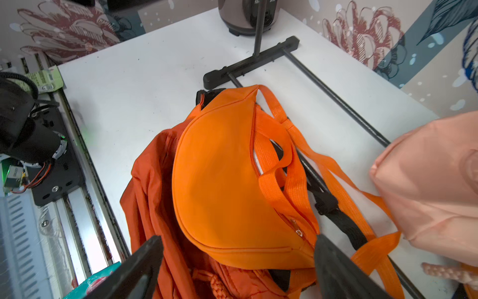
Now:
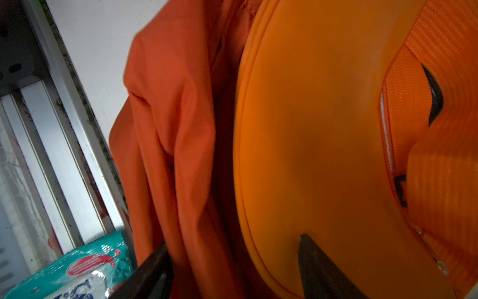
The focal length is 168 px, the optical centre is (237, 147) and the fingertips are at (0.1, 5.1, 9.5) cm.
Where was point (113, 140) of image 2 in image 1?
[123, 202]
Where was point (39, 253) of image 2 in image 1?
[64, 292]
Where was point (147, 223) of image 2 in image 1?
[139, 231]
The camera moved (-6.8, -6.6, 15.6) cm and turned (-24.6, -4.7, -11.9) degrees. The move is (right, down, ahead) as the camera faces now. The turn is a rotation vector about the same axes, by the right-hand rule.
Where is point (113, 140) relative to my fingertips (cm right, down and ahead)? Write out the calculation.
Match in image 1: (123, 202)
Lens distortion: small, but non-square pixels can throw off triangulation
Depth by eye ≈ 10.7 cm
Right of the camera = (x - centre x) · depth / focal length = (113 - 237) · 10.7 / 168 = -7.9 cm
Down from the camera = (y - centre y) · depth / focal length = (140 - 147) · 10.7 / 168 = -0.4 cm
From the fingertips = (right, down, depth) - fingertips = (-7.9, -0.4, 10.7) - (0.1, 5.1, 9.5) = (-8.0, -5.5, 1.2) cm
If I closed now, would that point be between the fingertips? no
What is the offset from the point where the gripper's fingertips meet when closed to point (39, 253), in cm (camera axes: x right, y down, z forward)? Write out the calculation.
Match in image 1: (64, 292)
Lens distortion: small, but non-square pixels can throw off triangulation
Depth by eye ≈ 15.0 cm
Right of the camera ≈ -17.8 cm
Down from the camera ≈ 8.8 cm
From the fingertips = (right, down, depth) - fingertips = (-17.8, 8.8, 15.0) - (0.1, 5.1, 9.5) = (-17.9, 3.7, 5.5) cm
If I closed now, would that point be between the fingertips? no
